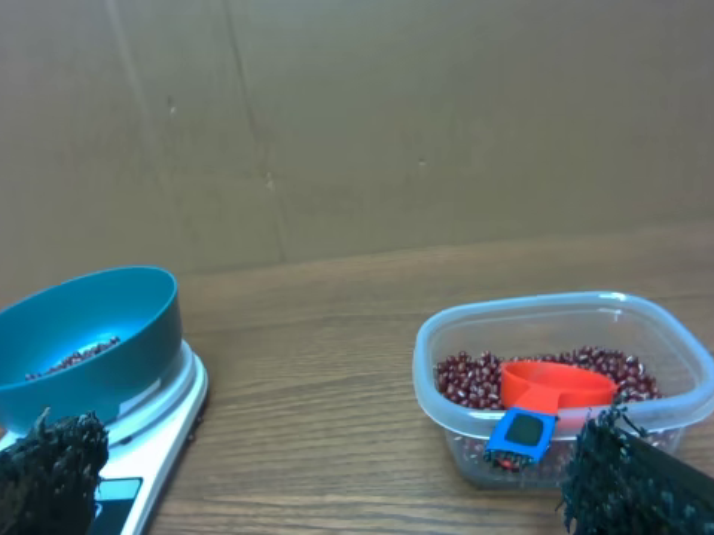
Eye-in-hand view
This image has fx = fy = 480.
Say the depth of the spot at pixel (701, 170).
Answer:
Roughly 55.0 cm
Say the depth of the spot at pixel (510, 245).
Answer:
Roughly 59.6 cm
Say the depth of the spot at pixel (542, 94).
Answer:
Roughly 53.3 cm
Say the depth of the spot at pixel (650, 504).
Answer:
Roughly 7.4 cm
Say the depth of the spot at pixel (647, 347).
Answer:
Roughly 31.2 cm
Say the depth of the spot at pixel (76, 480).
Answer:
Roughly 8.3 cm
